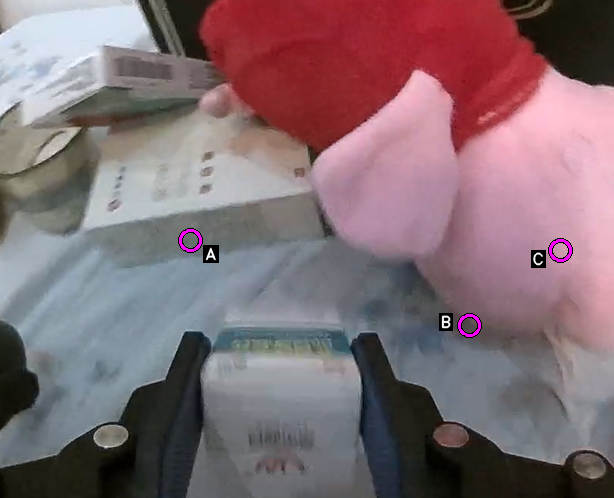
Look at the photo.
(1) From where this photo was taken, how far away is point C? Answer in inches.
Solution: 5 inches
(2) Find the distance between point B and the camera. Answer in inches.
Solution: 7 inches
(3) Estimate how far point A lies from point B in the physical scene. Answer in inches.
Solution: 5 inches
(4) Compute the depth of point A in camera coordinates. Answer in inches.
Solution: 8 inches
